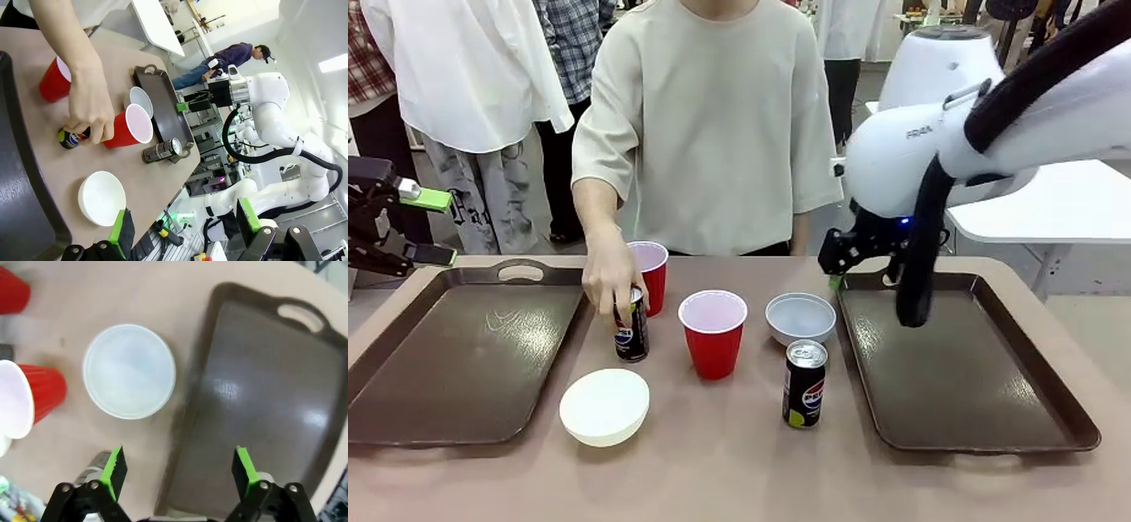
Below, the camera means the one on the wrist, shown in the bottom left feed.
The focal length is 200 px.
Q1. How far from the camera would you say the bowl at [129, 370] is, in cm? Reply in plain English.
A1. Along the camera's viewing axis, the bowl at [129, 370] is 26.9 centimetres out.

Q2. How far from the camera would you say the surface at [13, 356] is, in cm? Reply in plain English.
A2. Along the camera's viewing axis, the surface at [13, 356] is 27.2 centimetres out.

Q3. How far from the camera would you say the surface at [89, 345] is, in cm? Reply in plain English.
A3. Along the camera's viewing axis, the surface at [89, 345] is 26.7 centimetres out.

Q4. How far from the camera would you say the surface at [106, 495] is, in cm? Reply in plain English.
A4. Along the camera's viewing axis, the surface at [106, 495] is 8.2 centimetres out.

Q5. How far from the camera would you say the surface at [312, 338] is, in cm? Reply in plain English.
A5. Along the camera's viewing axis, the surface at [312, 338] is 25.3 centimetres out.

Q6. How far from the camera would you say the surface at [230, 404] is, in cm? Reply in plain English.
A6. Along the camera's viewing axis, the surface at [230, 404] is 27.4 centimetres out.

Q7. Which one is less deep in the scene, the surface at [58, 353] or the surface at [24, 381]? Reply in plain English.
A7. Comparing the surface at [58, 353] and the surface at [24, 381], the smaller distance from the camera belongs to the surface at [24, 381].

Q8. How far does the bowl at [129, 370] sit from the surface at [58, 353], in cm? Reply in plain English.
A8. The distance of the surface at [58, 353] from the bowl at [129, 370] is about 12.6 centimetres.

